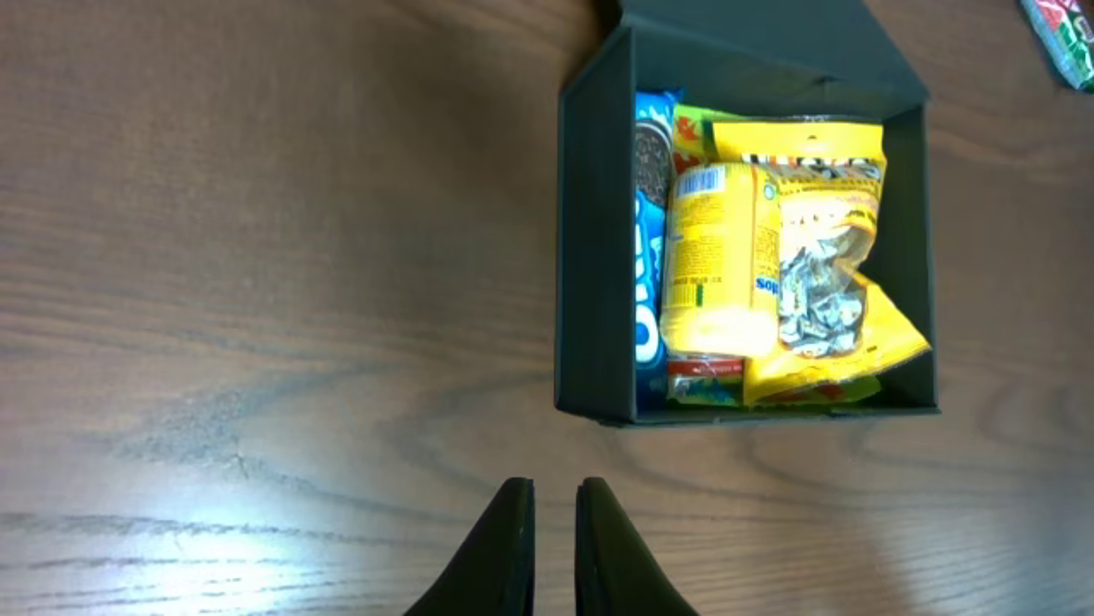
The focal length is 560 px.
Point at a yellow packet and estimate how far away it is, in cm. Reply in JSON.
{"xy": [848, 336], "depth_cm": 30.7}
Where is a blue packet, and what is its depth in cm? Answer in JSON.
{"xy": [655, 103], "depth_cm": 29.1}
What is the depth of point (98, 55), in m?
0.243
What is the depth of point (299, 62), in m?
0.273
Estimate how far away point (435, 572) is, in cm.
27.9
